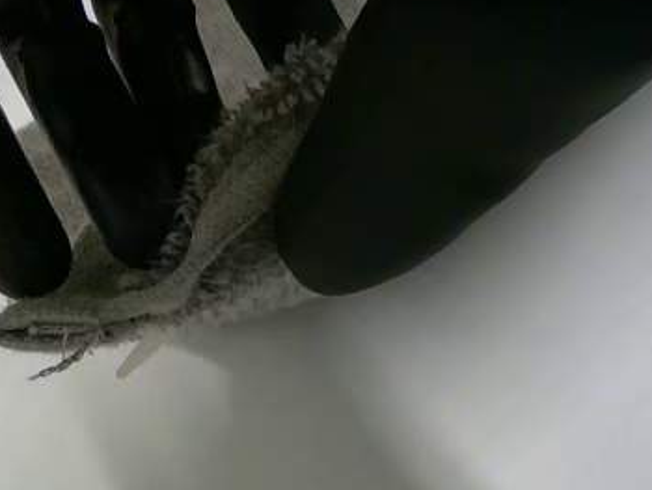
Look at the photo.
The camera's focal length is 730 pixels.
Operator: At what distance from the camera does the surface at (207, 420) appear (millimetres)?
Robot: 259 mm
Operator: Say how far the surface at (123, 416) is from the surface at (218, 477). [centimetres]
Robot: 5.1 cm
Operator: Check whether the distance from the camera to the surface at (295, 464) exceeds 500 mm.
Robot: No
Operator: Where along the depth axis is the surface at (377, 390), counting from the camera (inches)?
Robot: 9.6 in
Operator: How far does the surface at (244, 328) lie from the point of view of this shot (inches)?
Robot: 10.8 in
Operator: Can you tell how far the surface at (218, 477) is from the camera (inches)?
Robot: 9.6 in
